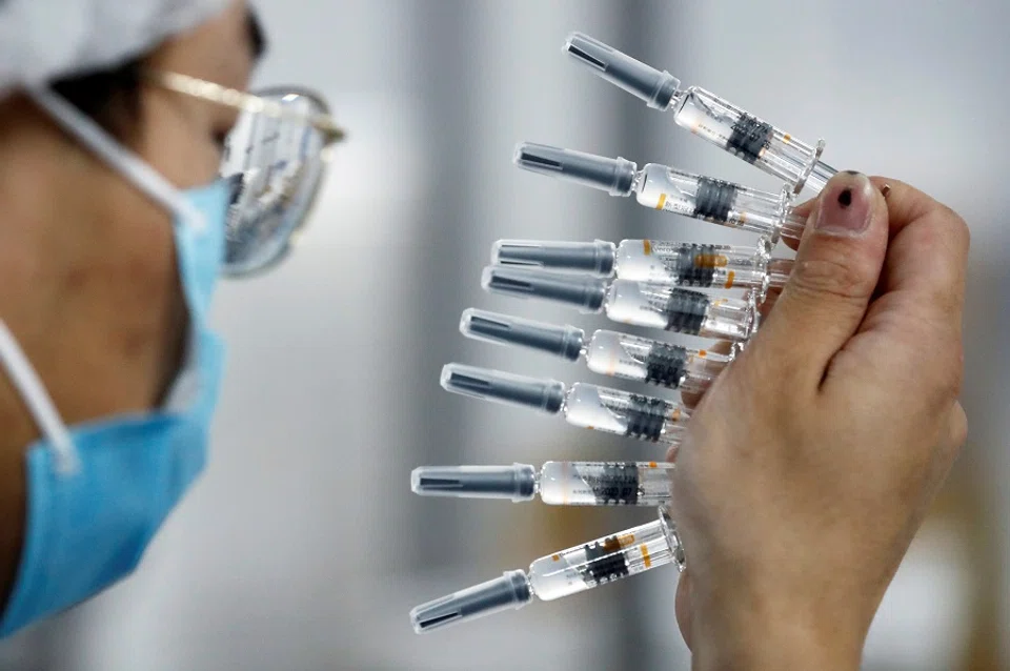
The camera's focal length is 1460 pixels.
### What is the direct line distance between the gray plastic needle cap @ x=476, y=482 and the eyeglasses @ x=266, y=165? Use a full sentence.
A string stretched from the gray plastic needle cap @ x=476, y=482 to the eyeglasses @ x=266, y=165 would measure 10.4 centimetres.

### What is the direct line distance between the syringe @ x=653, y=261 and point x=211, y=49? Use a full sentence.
A string stretched from the syringe @ x=653, y=261 to point x=211, y=49 would measure 13.0 centimetres.

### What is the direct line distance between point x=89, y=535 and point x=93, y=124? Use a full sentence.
A string stretched from point x=89, y=535 to point x=93, y=124 would measure 9.4 centimetres.

